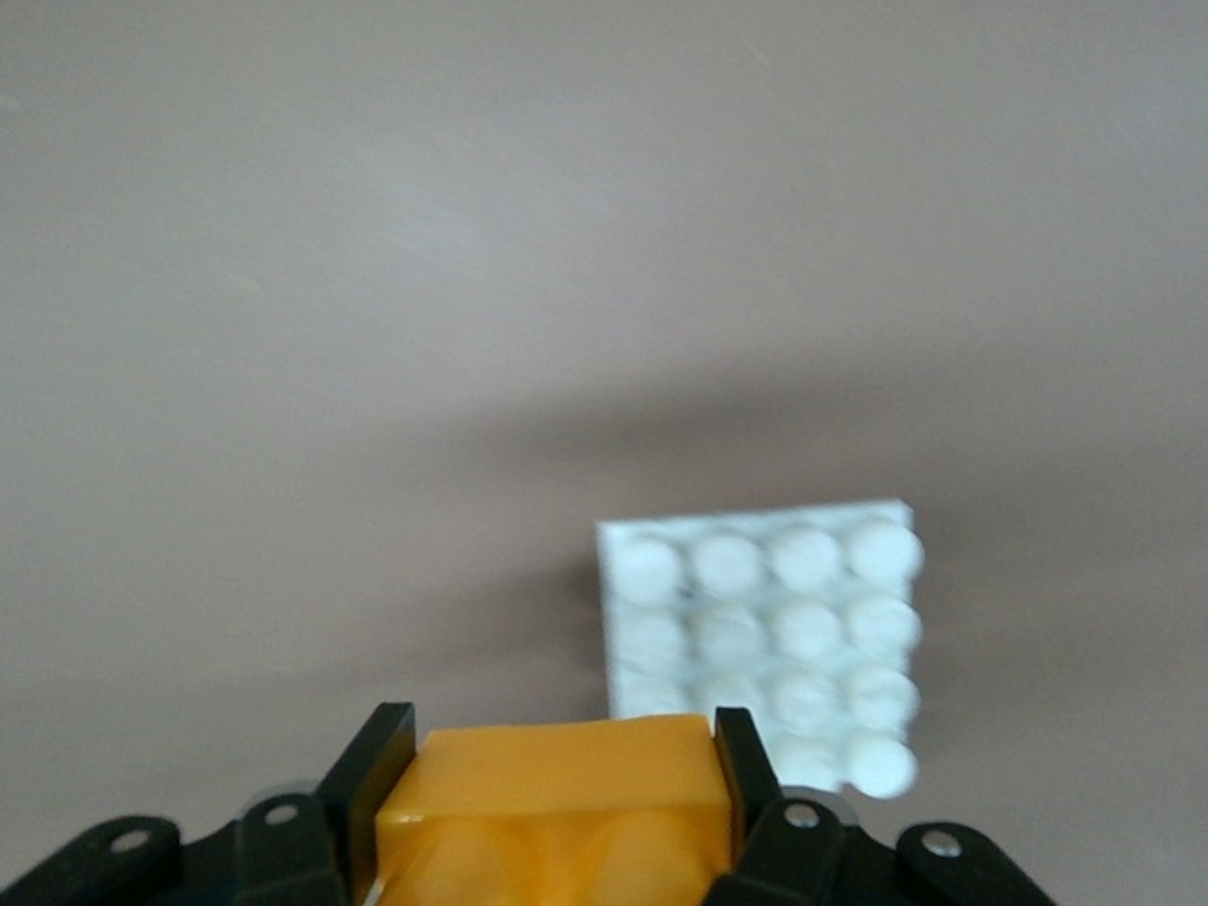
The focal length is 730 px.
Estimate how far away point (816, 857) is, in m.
0.101
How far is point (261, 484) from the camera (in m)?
0.297
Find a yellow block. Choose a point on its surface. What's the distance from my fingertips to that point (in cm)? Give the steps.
Where the fingertips would meet: pixel (564, 737), depth ≈ 16.4 cm
Yellow block: pixel (606, 812), depth ≈ 12.6 cm
Forward = object depth − fingertip depth = 12.6 − 16.4 = -3.8 cm
Right of the fingertips ≈ 1.0 cm
Down from the fingertips ≈ -0.1 cm
Straight-line distance = √(forward² + right² + down²) = √((-3.8)² + 1.0² + (-0.1)²) = 3.9 cm
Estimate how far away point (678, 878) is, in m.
0.117
